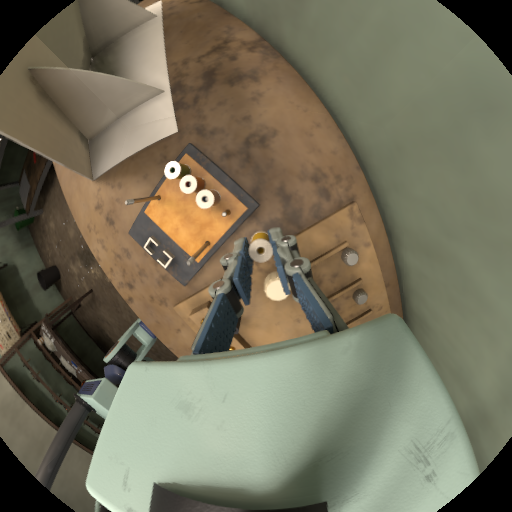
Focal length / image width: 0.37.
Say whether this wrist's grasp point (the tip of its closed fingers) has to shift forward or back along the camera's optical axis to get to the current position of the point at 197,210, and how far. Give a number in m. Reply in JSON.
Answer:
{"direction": "forward", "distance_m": 0.073}

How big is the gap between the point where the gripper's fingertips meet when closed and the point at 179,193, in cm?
15.3

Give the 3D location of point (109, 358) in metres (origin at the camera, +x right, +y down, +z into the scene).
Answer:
(-0.483, 0.338, 0.424)

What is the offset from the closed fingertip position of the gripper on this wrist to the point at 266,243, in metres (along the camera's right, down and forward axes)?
(0.005, -0.009, -0.001)

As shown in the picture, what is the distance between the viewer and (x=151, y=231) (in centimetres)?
25.9

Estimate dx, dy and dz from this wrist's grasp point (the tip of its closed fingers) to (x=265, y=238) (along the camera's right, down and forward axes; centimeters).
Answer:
(0.4, -1.4, 0.7)

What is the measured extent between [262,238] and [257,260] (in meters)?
0.021

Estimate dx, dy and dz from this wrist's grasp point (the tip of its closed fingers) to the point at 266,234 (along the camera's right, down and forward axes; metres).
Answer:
(0.006, -0.020, 0.026)

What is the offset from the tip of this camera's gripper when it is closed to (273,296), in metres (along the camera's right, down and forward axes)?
(0.020, 0.059, 0.087)

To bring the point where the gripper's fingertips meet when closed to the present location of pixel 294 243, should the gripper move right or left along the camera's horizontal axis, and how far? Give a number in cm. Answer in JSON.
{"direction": "right", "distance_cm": 2.5}

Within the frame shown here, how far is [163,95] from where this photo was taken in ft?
0.618

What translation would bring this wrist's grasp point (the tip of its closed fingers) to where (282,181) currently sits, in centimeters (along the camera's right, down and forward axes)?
(3.1, -9.7, 6.6)

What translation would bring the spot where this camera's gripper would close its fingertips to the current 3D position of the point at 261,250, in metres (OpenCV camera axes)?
(0.001, -0.003, 0.015)

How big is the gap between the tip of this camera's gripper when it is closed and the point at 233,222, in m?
0.094

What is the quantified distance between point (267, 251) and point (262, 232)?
0.111ft

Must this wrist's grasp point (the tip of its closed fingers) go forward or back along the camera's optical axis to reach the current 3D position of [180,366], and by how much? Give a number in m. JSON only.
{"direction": "back", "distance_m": 0.123}

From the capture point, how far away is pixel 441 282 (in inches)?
6.05

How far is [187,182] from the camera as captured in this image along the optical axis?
20.1cm

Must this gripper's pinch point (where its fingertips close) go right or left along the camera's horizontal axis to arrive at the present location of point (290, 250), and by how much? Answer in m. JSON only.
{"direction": "right", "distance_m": 0.021}

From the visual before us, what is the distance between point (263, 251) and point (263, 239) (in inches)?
0.57
